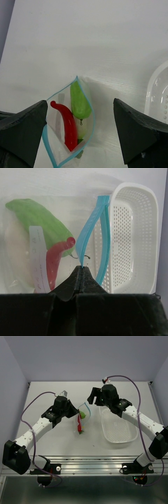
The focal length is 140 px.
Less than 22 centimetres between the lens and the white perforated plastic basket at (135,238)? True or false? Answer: False.
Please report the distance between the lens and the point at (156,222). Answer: It's 44.4 centimetres away.
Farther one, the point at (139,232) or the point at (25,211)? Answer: It would be the point at (139,232).
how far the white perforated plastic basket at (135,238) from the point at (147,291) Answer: Somewhere around 19.3 centimetres.
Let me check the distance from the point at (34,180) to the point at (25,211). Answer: I get 6.9 centimetres.
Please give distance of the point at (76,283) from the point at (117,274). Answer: Looks like 39.8 centimetres.
